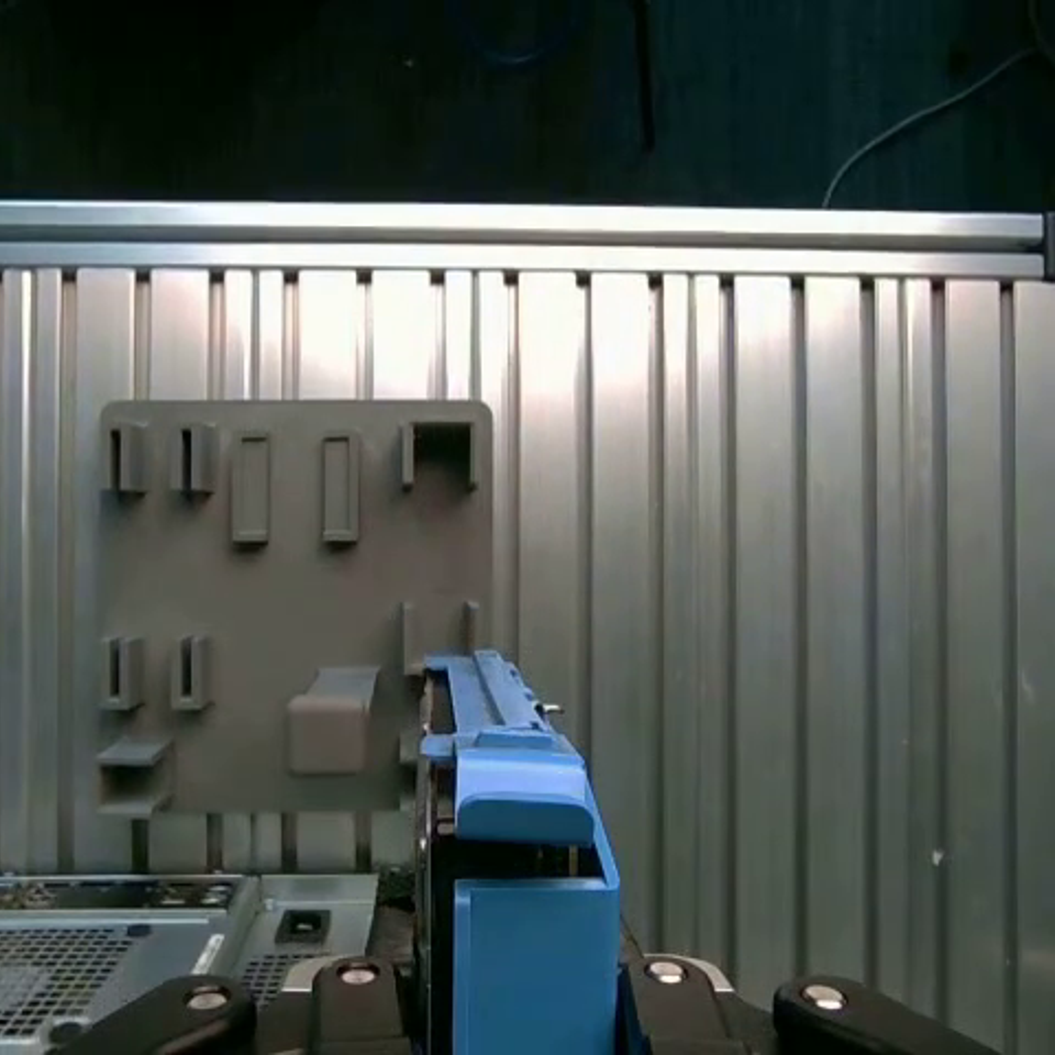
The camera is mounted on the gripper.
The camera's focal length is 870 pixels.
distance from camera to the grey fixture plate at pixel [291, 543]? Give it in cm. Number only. 45.6
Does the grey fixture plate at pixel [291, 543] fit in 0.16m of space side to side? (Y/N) N.
